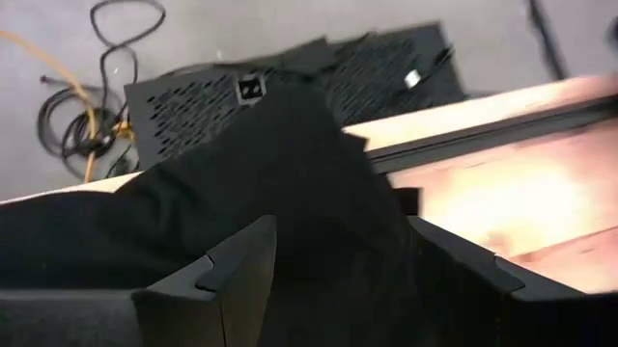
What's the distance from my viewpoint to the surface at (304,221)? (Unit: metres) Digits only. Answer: 0.224
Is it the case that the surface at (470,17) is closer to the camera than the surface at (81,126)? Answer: no
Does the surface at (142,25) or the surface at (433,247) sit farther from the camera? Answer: surface at (142,25)
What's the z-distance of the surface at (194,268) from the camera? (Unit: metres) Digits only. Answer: 0.068
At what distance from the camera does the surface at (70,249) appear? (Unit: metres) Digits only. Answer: 0.206
